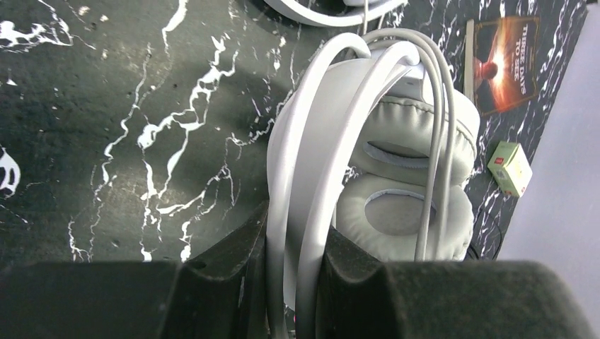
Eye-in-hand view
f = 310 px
depth from camera for the point at x=480, y=54
In inches, please. Just the number.

17.8

depth from camera for the point at x=247, y=228
In inches, please. Just the number.

4.3

depth from camera for the point at x=289, y=18
In inches, please. Just the number.

11.2

